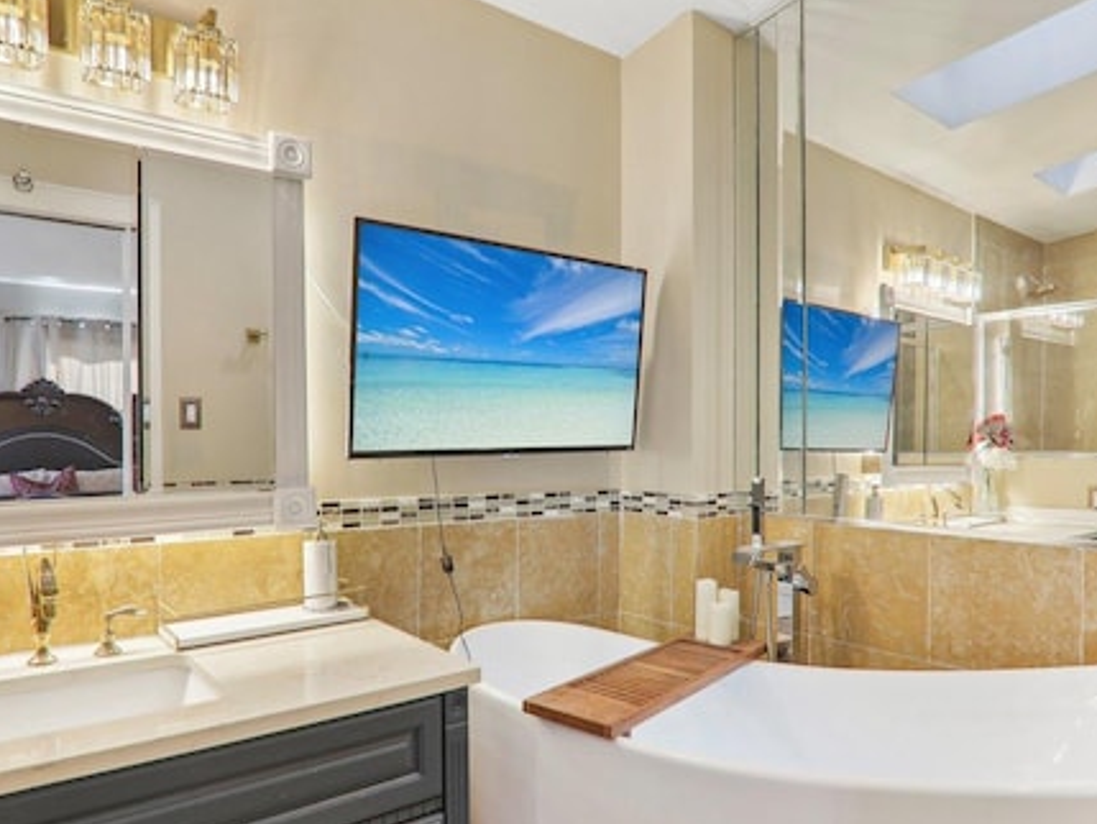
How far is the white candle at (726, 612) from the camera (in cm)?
230.1
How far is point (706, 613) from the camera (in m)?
2.34
